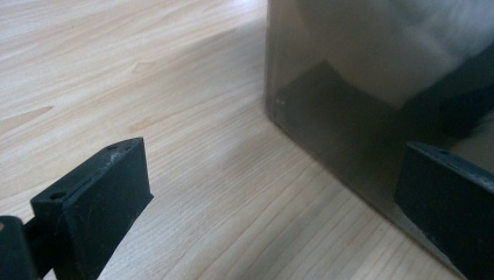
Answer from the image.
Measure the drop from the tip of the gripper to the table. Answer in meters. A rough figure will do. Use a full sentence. The fingertips are 0.05 metres off the table.
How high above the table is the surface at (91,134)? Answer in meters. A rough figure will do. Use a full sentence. The surface at (91,134) is 0.00 metres above the table.
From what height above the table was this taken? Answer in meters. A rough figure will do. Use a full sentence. The camera is 0.15 metres above the table.
